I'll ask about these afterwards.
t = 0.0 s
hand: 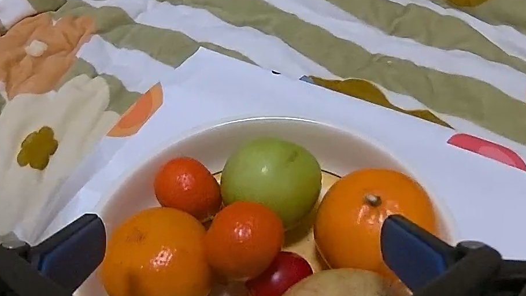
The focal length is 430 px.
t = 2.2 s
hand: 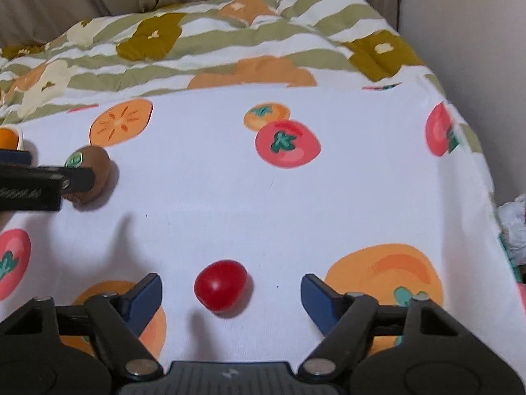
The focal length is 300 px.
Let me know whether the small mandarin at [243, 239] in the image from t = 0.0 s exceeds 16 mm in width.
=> Yes.
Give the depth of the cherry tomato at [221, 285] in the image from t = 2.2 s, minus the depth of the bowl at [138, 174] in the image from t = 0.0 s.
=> -63 mm.
